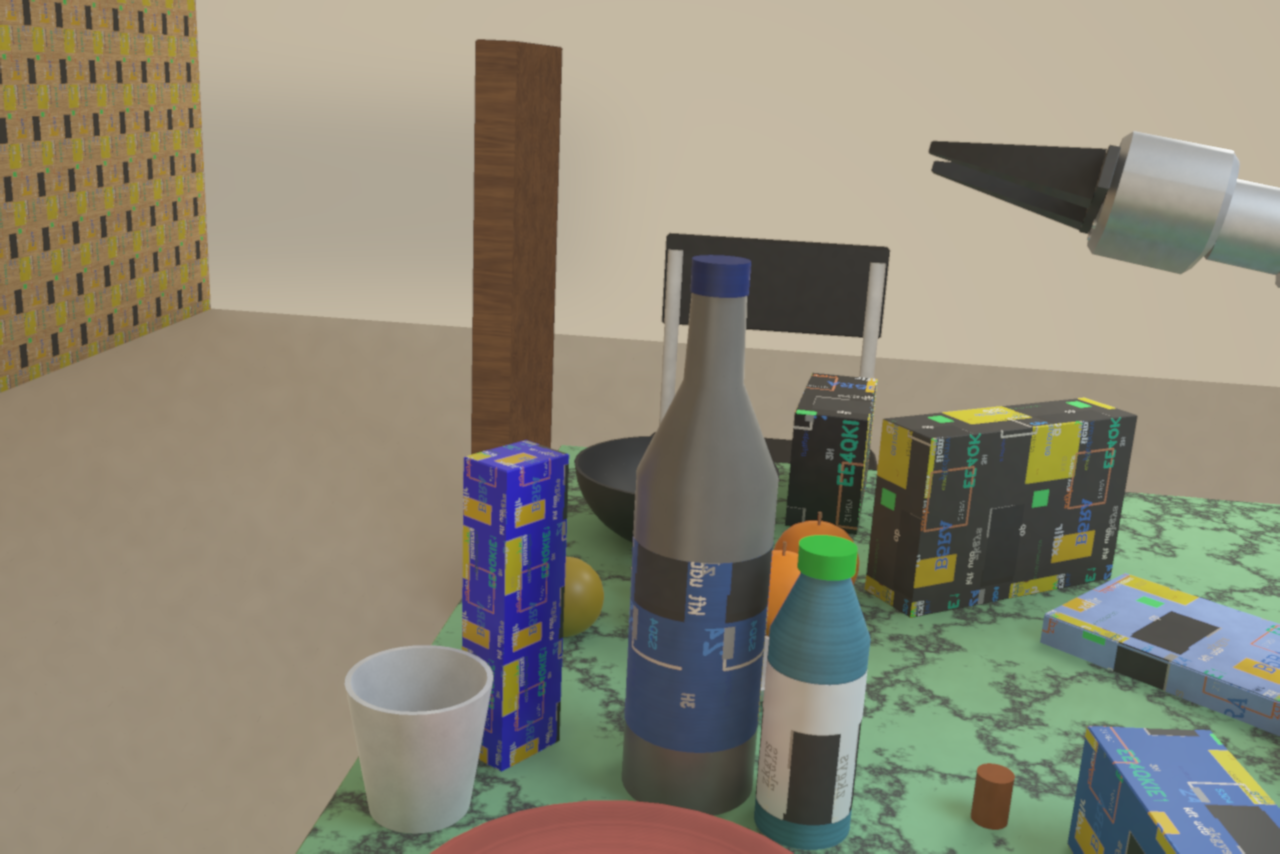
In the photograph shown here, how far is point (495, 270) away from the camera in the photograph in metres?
2.333

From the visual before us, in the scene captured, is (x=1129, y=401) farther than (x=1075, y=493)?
Yes

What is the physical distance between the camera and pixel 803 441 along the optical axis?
109.6cm

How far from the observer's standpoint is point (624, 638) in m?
0.885

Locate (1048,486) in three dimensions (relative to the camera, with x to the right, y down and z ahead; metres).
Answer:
(0.322, 0.047, 0.971)

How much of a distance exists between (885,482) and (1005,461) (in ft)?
0.301

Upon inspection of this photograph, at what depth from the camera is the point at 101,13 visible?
4.567 metres

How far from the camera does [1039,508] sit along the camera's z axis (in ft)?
3.194

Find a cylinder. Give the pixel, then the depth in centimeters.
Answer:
(992, 796), 67.3 centimeters

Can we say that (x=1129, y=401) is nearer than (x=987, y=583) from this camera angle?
No

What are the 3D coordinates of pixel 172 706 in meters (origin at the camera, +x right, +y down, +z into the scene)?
(-0.845, 0.505, 2.230)

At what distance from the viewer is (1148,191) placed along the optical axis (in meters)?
0.615

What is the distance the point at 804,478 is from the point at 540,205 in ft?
5.131

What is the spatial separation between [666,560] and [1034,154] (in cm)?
28.9

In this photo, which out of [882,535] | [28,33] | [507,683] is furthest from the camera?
[28,33]

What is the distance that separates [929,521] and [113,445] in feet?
10.717

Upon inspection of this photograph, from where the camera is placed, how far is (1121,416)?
99.0 centimetres

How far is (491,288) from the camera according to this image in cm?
234.3
